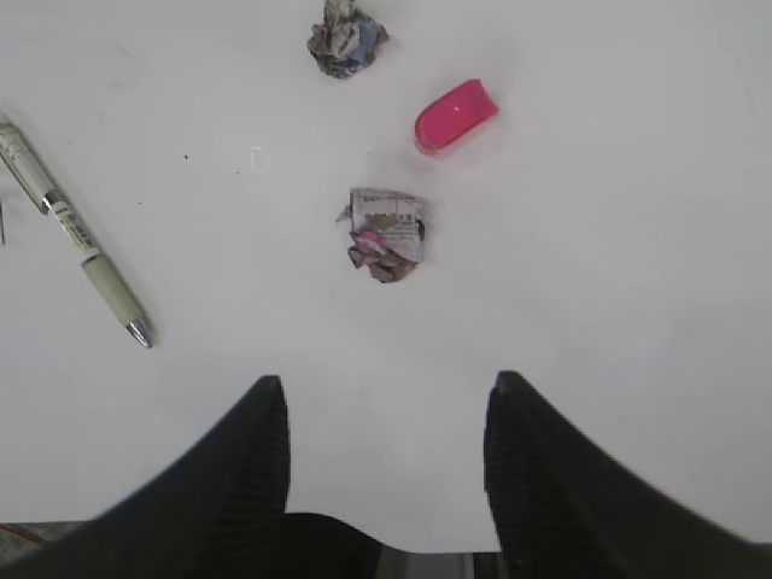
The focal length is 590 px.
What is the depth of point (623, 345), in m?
0.289
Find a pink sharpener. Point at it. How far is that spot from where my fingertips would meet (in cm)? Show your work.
Where the fingertips would meet: at (382, 391), depth ~ 12.1 cm
Pink sharpener: at (454, 116), depth ~ 25.6 cm
Forward = object depth - fingertip depth = 25.6 - 12.1 = 13.5 cm
Right of the fingertips ~ 3.0 cm
Down from the fingertips ~ -9.1 cm
Total distance = sqrt(forward**2 + right**2 + down**2) = sqrt(13.5**2 + 3.0**2 + (-9.1)**2) = 16.6 cm
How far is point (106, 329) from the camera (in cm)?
32.5
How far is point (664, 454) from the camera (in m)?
0.291
